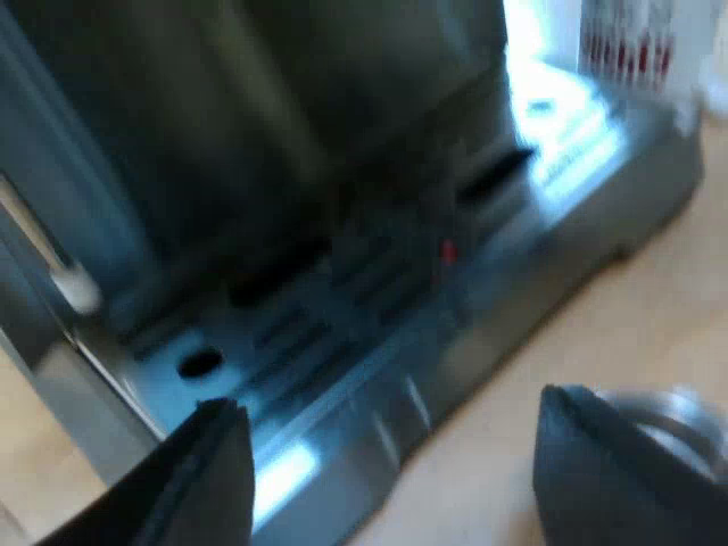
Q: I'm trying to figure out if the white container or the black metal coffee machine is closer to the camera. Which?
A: black metal coffee machine
